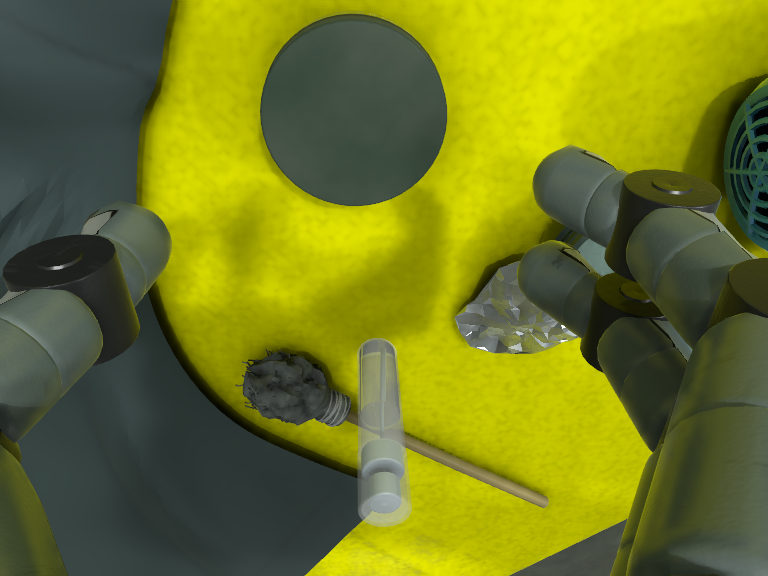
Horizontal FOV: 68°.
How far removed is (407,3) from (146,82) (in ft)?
0.319

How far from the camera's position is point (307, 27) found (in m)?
0.189

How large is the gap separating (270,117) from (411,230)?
8.5cm

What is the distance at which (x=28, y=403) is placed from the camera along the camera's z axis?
0.085m

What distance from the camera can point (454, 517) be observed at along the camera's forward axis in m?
0.379

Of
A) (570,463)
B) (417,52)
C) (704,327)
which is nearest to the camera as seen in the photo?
(704,327)

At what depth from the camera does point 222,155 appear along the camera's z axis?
232 mm

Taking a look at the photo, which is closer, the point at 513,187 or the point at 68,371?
the point at 68,371

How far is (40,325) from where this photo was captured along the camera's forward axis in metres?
0.089

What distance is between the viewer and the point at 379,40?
0.603ft

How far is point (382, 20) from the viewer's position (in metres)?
0.189

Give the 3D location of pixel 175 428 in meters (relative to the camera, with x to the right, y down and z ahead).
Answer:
(-0.106, 0.072, 0.288)

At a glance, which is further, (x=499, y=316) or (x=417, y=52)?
(x=499, y=316)

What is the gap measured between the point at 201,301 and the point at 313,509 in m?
0.149

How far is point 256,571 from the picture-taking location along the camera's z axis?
36.9 cm

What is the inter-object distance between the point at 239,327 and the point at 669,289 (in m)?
0.227

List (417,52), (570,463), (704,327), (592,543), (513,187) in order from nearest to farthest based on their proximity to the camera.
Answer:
(704,327)
(417,52)
(513,187)
(570,463)
(592,543)

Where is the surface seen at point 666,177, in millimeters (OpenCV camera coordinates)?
(51, -20, 102)

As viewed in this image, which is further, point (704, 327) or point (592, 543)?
point (592, 543)

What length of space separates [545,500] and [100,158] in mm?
317

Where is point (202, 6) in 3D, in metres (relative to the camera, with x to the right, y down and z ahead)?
(-0.064, -0.100, 0.201)

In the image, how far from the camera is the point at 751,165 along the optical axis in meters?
0.209

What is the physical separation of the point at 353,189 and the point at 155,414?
157 mm
